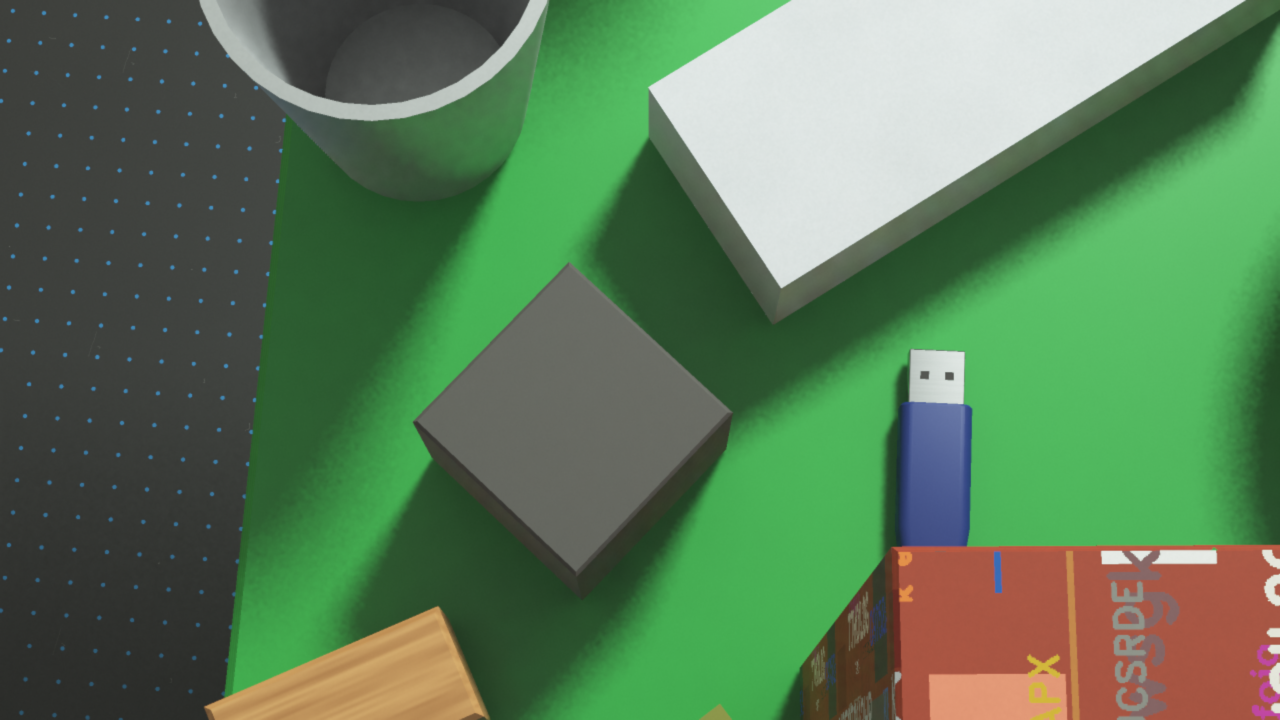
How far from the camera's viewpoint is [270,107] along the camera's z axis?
135.1 cm

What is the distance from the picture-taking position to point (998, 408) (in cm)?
52.9

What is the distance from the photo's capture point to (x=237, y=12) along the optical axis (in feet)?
1.537

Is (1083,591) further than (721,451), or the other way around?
(721,451)

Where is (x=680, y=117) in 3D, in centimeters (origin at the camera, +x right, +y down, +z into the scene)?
(0.8, -5.0, 50.6)

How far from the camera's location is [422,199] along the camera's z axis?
0.536m

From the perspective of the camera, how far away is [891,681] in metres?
0.321

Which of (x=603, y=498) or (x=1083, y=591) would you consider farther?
(x=603, y=498)

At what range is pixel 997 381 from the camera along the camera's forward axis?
530 mm

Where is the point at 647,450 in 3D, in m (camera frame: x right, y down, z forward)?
(0.001, 0.018, 0.482)

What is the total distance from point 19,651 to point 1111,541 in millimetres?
887

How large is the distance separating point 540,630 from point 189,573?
0.811 meters

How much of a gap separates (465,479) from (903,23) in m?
0.132

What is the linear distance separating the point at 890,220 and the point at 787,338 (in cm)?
4.4

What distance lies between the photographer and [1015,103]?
507 millimetres

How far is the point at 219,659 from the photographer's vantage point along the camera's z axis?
1.289 metres

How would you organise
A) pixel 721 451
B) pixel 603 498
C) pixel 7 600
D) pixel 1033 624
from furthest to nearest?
pixel 7 600 > pixel 721 451 > pixel 603 498 > pixel 1033 624

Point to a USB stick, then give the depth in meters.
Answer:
(934, 453), 0.518 meters
